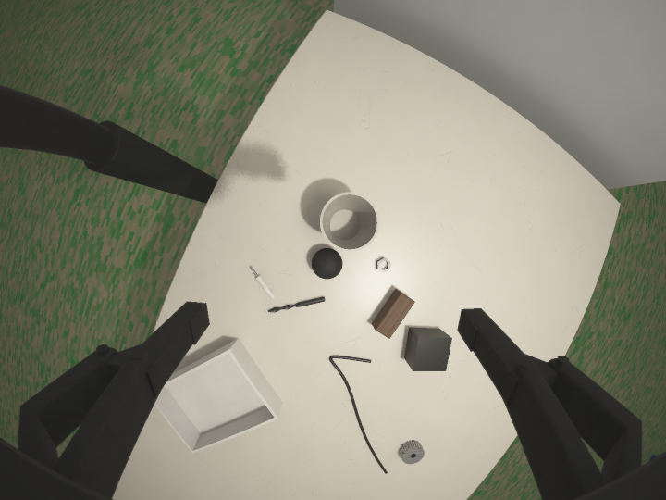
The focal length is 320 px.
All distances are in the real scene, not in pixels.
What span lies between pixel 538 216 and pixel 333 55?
17.11 inches

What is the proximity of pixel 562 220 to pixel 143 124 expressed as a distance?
1505 mm

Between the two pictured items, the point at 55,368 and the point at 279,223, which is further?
the point at 55,368

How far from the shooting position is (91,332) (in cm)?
118.2

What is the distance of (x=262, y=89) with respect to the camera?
116.9cm

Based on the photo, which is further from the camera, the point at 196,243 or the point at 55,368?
the point at 55,368

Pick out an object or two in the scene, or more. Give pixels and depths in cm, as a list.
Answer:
- bin (218, 398): 45.8 cm
- cup (350, 221): 45.3 cm
- plug (264, 284): 44.8 cm
- nut (388, 267): 45.3 cm
- block (392, 313): 42.8 cm
- ball (326, 263): 41.6 cm

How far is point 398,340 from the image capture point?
466 mm

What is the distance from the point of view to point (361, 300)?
1.516 ft

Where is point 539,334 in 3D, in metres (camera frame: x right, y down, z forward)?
(0.371, 0.152, 0.476)

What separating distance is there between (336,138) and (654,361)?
2558 millimetres

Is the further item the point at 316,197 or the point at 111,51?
the point at 111,51

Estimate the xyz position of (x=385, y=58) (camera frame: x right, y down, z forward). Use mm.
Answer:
(85, -309, 449)

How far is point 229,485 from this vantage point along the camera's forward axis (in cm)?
46.9

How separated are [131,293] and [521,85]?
1.492 metres

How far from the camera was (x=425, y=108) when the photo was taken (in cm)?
45.4

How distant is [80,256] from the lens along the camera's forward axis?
1167mm

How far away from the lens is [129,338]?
1.189m
